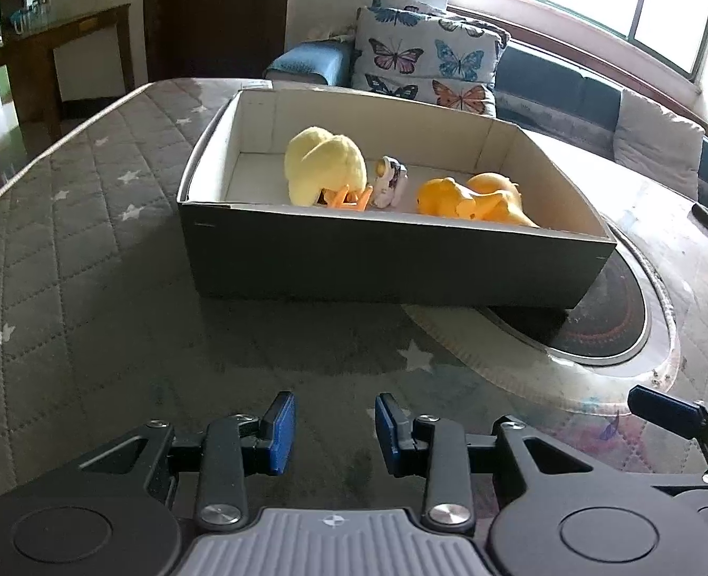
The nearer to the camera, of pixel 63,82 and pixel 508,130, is pixel 508,130.
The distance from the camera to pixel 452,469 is 3.0 inches.
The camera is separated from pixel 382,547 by 2.1 inches.
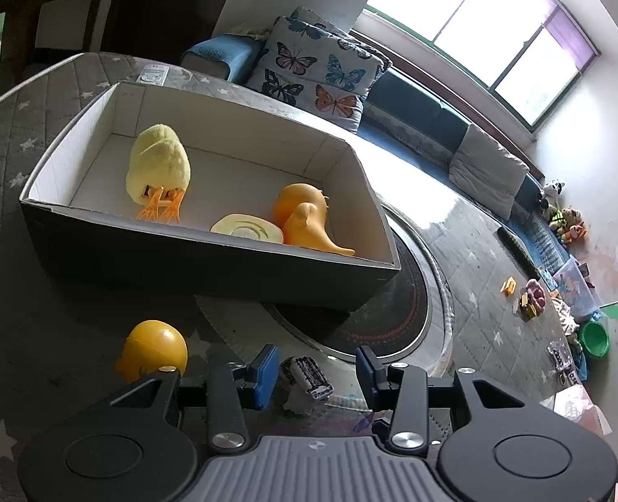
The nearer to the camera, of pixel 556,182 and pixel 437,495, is pixel 437,495.
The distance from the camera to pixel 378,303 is 12.0 inches.
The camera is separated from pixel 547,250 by 67.6 inches.
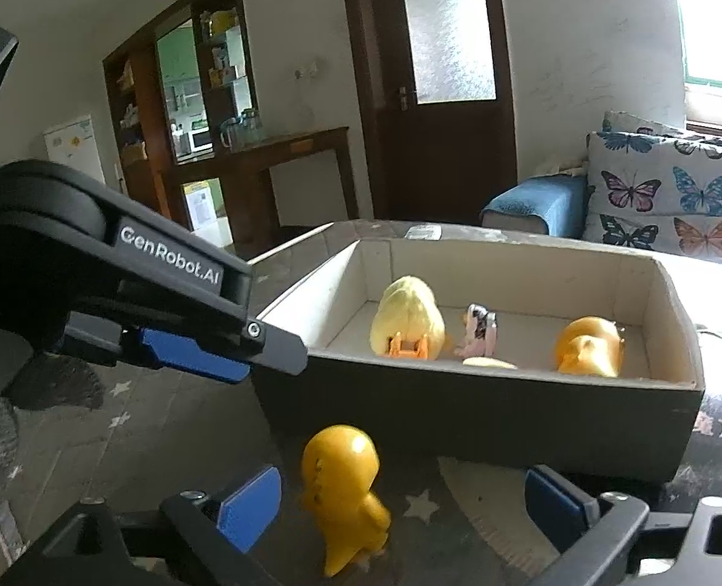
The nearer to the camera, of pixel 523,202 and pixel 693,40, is pixel 523,202.
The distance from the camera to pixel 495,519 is 8.3 inches.
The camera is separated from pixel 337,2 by 86.3 inches.
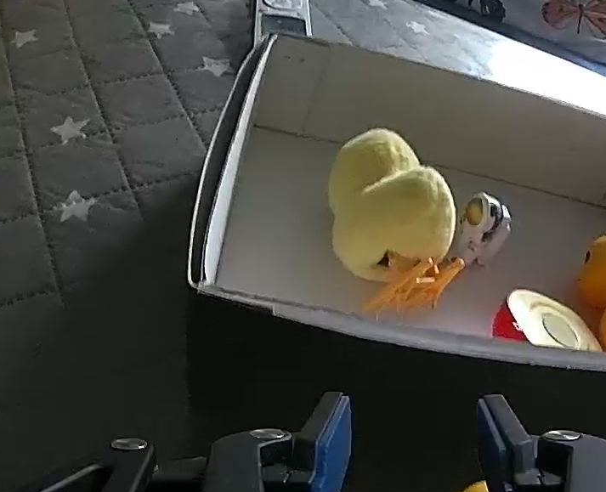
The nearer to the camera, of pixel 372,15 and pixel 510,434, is pixel 510,434.
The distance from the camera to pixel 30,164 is 13.3 inches.
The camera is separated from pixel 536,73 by 21.2 inches.
